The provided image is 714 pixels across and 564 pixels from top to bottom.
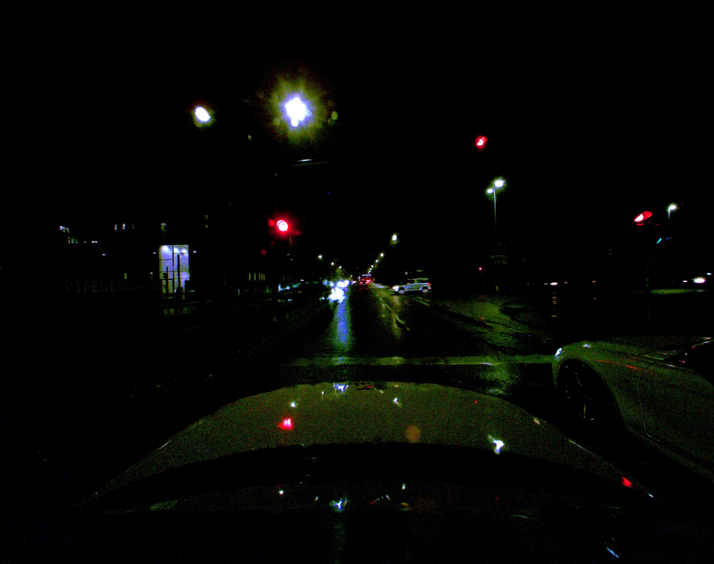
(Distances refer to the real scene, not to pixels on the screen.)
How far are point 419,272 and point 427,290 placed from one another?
19.0 meters

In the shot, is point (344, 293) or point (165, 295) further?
point (344, 293)

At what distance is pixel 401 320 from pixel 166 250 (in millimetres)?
28426

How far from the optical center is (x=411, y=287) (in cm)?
2708

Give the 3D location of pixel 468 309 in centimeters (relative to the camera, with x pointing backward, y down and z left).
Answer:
(-1337, 143, -534)

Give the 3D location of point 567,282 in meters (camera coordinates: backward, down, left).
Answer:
(-27.18, 0.18, -20.95)

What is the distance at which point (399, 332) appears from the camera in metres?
7.95

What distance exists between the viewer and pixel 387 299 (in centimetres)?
2092

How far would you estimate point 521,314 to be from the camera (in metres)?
11.4

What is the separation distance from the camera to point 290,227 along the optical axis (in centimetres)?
876

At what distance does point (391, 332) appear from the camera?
7.97m

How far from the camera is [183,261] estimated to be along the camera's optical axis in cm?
2876

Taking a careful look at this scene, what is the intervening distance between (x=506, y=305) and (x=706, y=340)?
1404 centimetres

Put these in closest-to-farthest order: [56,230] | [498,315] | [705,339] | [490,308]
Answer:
[705,339]
[56,230]
[498,315]
[490,308]

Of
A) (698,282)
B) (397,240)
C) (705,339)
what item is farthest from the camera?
(397,240)

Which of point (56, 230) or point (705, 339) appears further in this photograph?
point (56, 230)

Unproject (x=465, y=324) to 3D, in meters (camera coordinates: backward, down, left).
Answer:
(-9.14, 1.48, -3.54)

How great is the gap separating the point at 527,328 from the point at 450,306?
6694 mm

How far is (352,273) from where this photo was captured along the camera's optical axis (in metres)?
42.4

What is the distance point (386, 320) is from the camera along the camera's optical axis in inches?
405

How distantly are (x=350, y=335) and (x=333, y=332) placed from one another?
0.73 m

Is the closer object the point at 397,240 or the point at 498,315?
the point at 498,315

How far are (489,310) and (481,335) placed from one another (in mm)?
6110
